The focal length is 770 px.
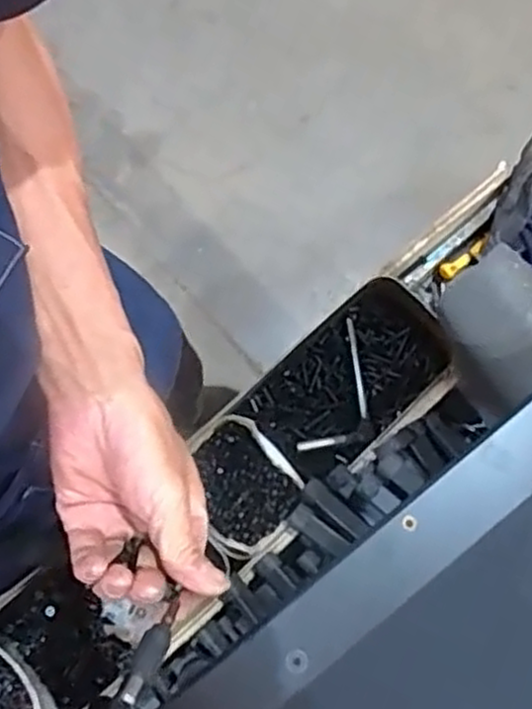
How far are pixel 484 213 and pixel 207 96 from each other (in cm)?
87.0

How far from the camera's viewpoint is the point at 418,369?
2.712ft

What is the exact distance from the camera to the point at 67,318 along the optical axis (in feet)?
1.394

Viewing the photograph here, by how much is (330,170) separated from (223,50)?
0.363 metres

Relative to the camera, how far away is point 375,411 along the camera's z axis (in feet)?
2.700

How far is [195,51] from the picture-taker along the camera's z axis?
163.6cm

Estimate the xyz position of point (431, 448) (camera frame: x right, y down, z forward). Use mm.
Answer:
(161, 91, 754)

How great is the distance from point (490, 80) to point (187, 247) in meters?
0.742

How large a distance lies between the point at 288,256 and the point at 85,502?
111.2 centimetres

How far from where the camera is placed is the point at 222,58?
5.332 feet

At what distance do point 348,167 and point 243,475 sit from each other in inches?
37.49

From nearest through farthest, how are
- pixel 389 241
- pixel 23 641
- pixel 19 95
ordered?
1. pixel 19 95
2. pixel 23 641
3. pixel 389 241

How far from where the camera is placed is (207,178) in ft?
5.045

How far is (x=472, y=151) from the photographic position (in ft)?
5.170

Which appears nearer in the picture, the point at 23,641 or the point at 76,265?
the point at 76,265

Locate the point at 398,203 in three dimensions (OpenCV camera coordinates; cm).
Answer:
(26.7, -30.6, 154.7)

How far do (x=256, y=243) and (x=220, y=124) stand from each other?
0.281 metres

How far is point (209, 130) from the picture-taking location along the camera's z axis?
1.577 meters

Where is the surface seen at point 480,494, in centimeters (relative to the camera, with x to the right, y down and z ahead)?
(13.8, 9.0, 49.9)

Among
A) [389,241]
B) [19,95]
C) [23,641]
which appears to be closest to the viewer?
[19,95]

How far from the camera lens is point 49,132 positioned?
16.62 inches

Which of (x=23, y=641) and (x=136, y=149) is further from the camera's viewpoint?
(x=136, y=149)
